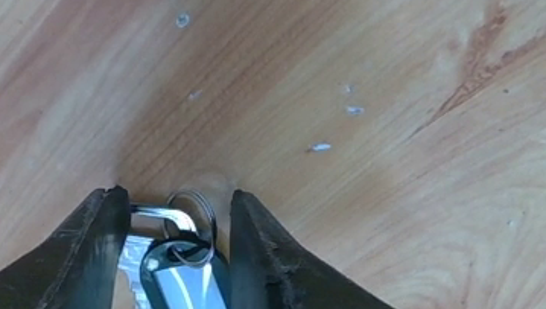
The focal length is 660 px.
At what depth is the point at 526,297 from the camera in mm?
157

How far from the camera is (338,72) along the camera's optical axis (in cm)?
13.8

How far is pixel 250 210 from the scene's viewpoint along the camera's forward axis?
0.443 feet

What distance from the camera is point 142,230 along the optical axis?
157 millimetres

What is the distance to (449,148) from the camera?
0.143m

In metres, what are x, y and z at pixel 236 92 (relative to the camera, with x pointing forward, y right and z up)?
(0.141, -0.008, 0.013)

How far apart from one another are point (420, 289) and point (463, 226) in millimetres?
19

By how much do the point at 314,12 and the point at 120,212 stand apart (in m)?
0.060

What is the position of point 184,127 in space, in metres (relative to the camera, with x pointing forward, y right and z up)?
(0.145, -0.020, 0.006)

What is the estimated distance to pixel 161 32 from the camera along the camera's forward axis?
0.136 metres

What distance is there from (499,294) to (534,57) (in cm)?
5.5

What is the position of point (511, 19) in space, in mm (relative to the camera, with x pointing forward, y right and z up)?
(131, 44, 26)

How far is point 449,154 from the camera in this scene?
144 millimetres

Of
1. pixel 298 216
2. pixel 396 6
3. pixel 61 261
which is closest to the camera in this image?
pixel 61 261

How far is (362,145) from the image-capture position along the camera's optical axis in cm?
14.4

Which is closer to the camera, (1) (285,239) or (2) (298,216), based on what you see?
(1) (285,239)

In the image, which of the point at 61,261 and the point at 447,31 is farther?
the point at 447,31

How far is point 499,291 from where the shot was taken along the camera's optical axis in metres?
0.157

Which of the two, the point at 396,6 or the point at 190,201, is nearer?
the point at 396,6

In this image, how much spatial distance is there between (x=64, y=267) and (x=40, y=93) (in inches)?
2.42

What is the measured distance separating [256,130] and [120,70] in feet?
0.106

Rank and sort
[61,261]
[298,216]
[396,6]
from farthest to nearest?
[298,216]
[396,6]
[61,261]
